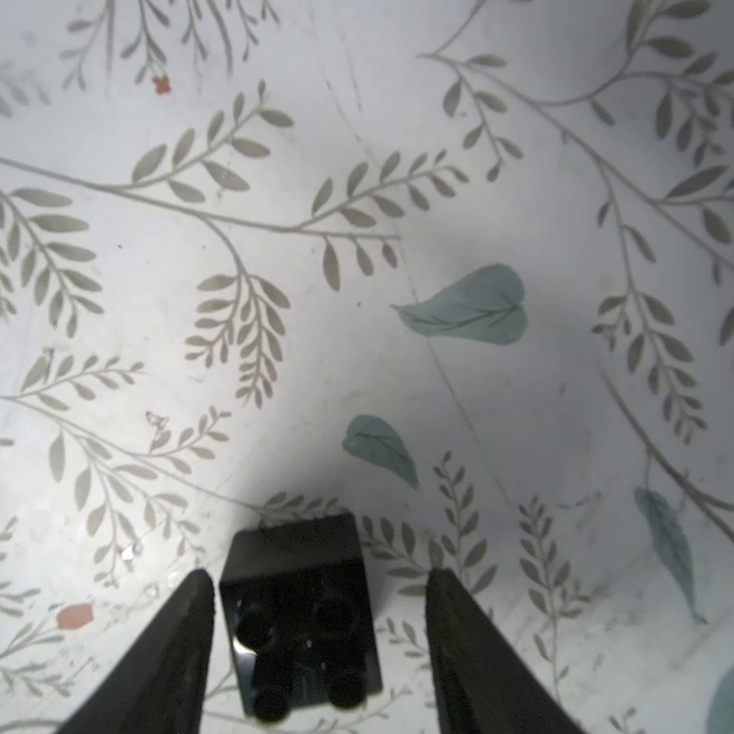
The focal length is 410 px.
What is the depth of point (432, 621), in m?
0.09
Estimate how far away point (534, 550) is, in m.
0.11
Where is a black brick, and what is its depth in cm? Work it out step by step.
Pixel: (301, 611)
Endpoints: (228, 632), (371, 608)
Span in pixels = √((371 - 228)² + (632 - 608)²) = 145 px
True span ≈ 3.1 cm
Depth = focal length × true span / span in pixels = 410 × 3.1 / 145 = 8.8 cm
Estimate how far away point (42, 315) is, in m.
0.10
